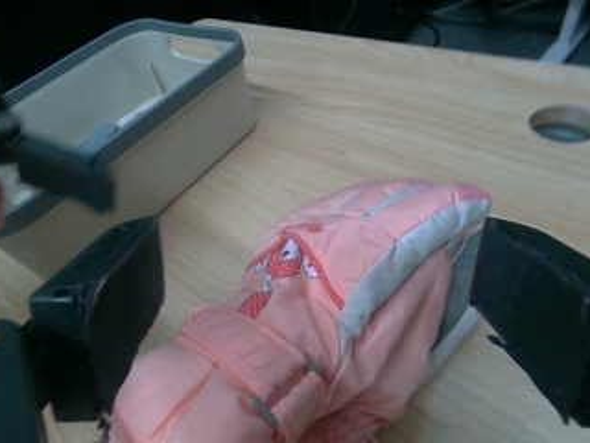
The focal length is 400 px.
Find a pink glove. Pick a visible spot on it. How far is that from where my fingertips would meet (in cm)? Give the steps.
Where the fingertips would meet: pixel (309, 244), depth ≈ 11.2 cm
Pink glove: pixel (294, 364), depth ≈ 14.0 cm
Ahead = object depth - fingertip depth = 14.0 - 11.2 = 2.8 cm
Right of the fingertips ≈ -0.3 cm
Down from the fingertips ≈ 4.4 cm
Distance = √(ahead² + right² + down²) = √(2.8² + (-0.3)² + 4.4²) = 5.2 cm
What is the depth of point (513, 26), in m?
1.523
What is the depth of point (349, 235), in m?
0.182
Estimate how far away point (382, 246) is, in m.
0.172
